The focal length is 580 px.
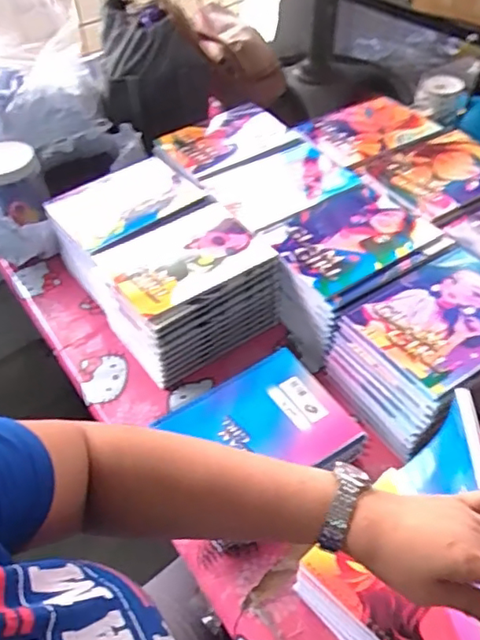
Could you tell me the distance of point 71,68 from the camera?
98.4 centimetres

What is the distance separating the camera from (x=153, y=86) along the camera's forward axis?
1.126 m

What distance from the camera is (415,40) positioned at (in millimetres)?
1621

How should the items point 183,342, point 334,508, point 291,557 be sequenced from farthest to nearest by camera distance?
point 183,342, point 291,557, point 334,508

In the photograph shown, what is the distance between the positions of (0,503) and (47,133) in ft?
2.486

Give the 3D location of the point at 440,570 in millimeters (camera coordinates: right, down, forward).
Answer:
(131, 164, 379)

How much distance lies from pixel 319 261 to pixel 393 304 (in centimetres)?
11.6

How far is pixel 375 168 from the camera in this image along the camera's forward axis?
89.9cm

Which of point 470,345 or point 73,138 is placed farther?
point 73,138

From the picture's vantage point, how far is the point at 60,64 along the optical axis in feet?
3.187

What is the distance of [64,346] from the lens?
0.812 m

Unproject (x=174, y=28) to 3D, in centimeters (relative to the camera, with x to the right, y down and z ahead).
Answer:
(-11.2, -49.2, 98.5)

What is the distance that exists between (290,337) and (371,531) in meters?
0.429

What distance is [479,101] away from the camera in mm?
1144

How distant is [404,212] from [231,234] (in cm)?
24.4

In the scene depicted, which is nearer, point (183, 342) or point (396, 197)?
point (183, 342)

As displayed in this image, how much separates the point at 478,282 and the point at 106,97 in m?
0.712

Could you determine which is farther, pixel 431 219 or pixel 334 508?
pixel 431 219

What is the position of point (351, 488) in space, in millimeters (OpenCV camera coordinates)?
(81, 122, 418)

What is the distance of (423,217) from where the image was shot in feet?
2.671

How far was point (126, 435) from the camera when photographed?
1.430 ft

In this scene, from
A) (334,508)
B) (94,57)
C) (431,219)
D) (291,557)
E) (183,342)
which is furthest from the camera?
(94,57)

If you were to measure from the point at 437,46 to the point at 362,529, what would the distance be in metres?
1.594
